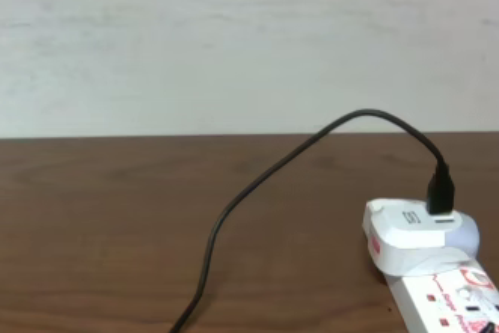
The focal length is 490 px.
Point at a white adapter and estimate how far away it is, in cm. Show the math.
Location: (422, 244)
Edges: (406, 323), (492, 283)
Apparent size = √((492 − 406)² + (323 − 283)²) = 95 px
Real size ≈ 6.2 cm
Depth = focal length × real size / apparent size = 490 × 6.2 / 95 = 32.0 cm
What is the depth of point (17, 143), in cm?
60.7
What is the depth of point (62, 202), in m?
0.479
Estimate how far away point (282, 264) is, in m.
0.385
